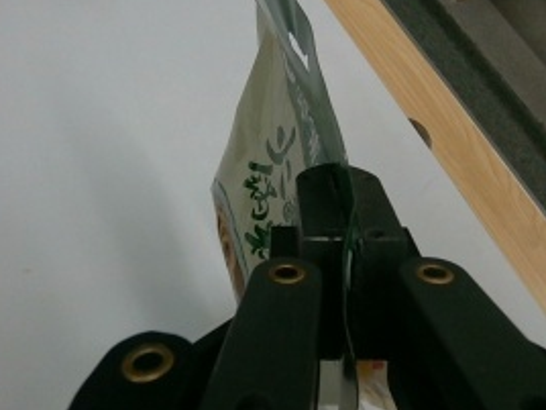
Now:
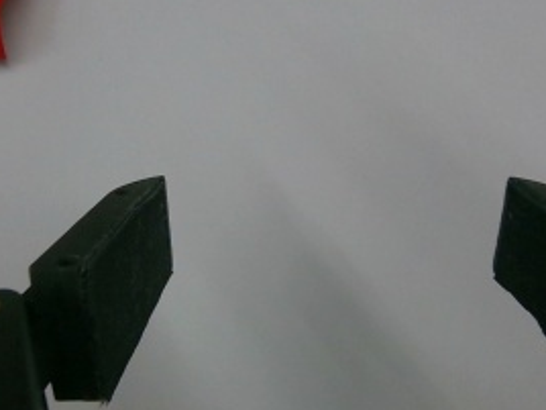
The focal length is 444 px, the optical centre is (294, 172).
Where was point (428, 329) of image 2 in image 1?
[87, 214]
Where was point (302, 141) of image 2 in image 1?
[62, 114]
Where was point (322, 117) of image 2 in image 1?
[80, 103]
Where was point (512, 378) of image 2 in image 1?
[118, 242]
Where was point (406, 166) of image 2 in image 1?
[115, 137]
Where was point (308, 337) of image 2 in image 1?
[23, 205]
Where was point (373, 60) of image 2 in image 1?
[127, 76]
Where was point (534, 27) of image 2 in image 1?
[242, 73]
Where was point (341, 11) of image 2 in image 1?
[122, 42]
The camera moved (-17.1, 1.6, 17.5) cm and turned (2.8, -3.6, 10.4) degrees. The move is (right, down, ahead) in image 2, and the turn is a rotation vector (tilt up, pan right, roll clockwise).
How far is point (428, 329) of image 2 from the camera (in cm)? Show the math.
In image 1: (87, 214)
Lens distortion: small
Without the rotation = (87, 214) rotated by (-2.8, 3.6, -10.4) degrees = (131, 268)
Shift in x = 131 - 428 = -297 px
Pixels from centre = 131 - 294 = -163 px
Depth = (focal length * move right - pixels from centre * move ahead) / shift = (444 * (-17.1) - (-163) * 17.5) / (-297) = (-7592.4 - (-2852.5)) / (-297) = -4739.9 / (-297) = 16.0 cm
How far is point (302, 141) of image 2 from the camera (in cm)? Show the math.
In image 1: (62, 114)
Lens distortion: small
Without the rotation = (62, 114) rotated by (-2.8, 3.6, -10.4) degrees = (92, 176)
Shift in x = 92 - 302 = -210 px
Pixels from centre = 92 - 294 = -202 px
Depth = (focal length * move right - pixels from centre * move ahead) / shift = (444 * (-17.1) - (-202) * 17.5) / (-210) = (-7592.4 - (-3535)) / (-210) = -4057.4 / (-210) = 19.3 cm
